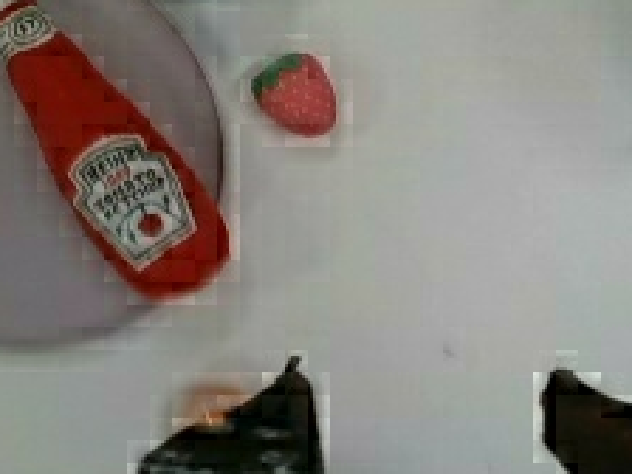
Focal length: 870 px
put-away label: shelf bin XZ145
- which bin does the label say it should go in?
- The label says it goes in bin XZ145.
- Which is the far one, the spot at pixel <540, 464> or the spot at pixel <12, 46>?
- the spot at pixel <540, 464>
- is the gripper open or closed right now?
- The gripper is open.
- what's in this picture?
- A plush-looking ketchup bottle rests on a pale round plate next to a small strawberry on a white surface, with dark gripper fingers at the bottom edge.
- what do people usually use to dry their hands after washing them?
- a towel
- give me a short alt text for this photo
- toy ketchup bottle and strawberry on a white table
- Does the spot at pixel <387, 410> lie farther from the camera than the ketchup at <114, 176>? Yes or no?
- yes
